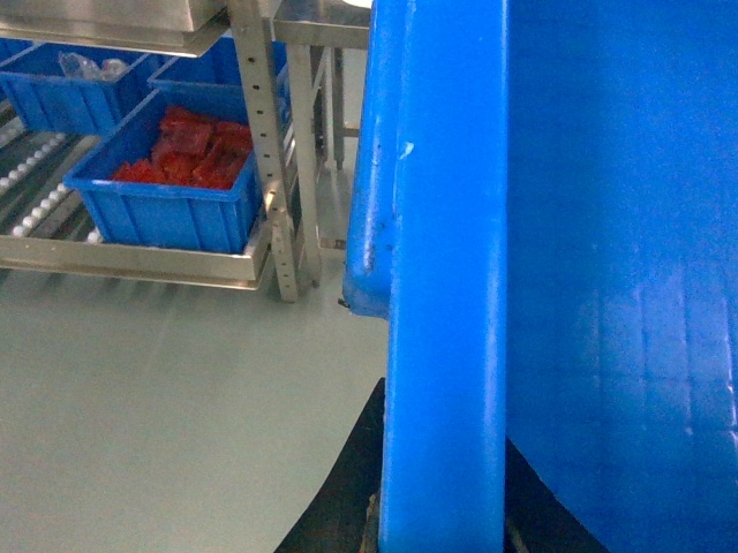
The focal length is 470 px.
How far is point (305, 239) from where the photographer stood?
4.215 feet

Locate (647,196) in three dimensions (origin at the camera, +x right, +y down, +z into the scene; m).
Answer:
(0.135, -0.045, 0.234)

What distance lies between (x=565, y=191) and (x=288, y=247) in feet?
3.330

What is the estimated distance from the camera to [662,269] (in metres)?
0.225

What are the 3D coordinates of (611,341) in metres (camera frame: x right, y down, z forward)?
(0.108, 0.026, 0.217)

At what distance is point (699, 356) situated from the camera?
0.220m

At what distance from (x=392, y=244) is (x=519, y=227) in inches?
6.91

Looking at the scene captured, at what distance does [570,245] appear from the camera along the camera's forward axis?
22.6cm

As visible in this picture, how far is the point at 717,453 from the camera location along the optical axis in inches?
8.32

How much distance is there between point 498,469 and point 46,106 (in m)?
1.704

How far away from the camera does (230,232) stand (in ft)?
3.376

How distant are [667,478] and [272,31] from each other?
0.906m

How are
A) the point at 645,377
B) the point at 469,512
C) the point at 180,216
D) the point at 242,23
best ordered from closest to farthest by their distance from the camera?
the point at 469,512, the point at 645,377, the point at 242,23, the point at 180,216

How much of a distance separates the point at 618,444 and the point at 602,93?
0.580 ft

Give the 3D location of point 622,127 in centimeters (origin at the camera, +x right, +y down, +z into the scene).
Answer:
(12.6, -8.3, 24.2)

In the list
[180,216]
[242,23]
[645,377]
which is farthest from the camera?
[180,216]

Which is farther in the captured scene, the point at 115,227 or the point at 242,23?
the point at 115,227

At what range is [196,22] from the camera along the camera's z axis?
652 millimetres

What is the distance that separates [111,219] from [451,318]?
3.709ft

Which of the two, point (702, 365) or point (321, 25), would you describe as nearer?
point (702, 365)

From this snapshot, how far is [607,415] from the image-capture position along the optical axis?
0.691ft

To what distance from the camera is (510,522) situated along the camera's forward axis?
0.063 meters

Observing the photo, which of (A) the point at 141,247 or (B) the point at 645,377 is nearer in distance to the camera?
(B) the point at 645,377
